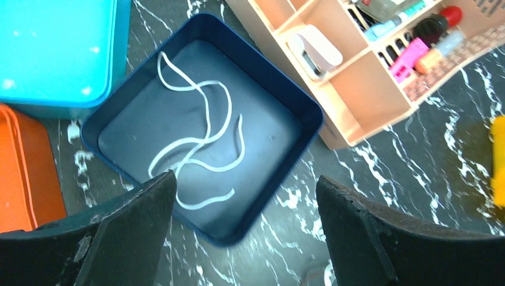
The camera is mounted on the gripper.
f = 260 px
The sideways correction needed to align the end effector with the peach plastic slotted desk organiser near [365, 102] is 6.0 in to the right.
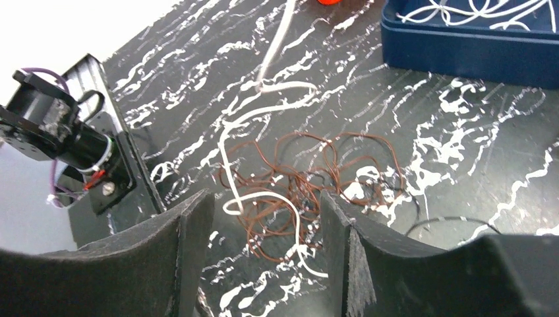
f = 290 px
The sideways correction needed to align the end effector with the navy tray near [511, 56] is 8.5 in to the right.
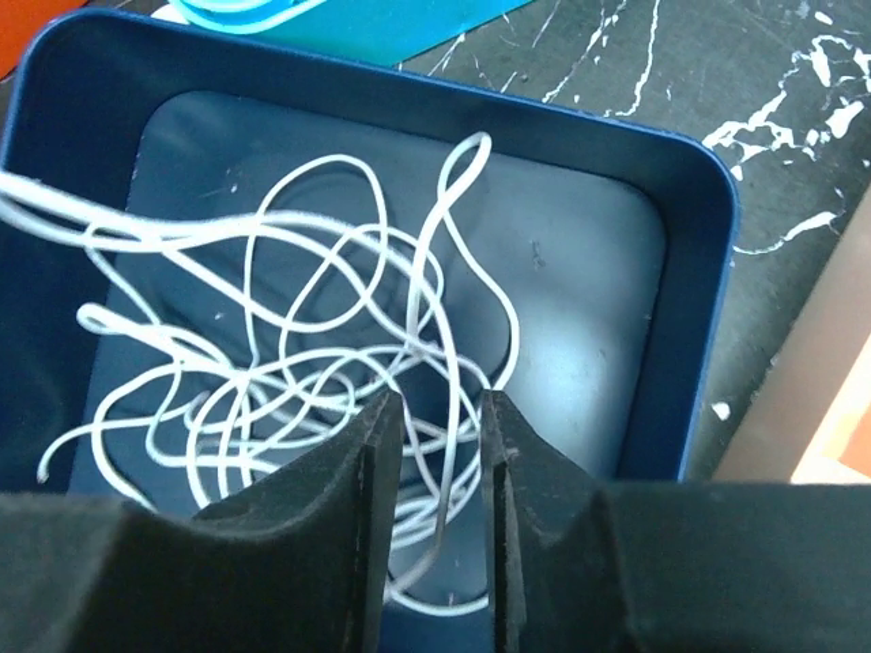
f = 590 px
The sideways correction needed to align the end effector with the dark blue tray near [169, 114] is 3.6 in to the left.
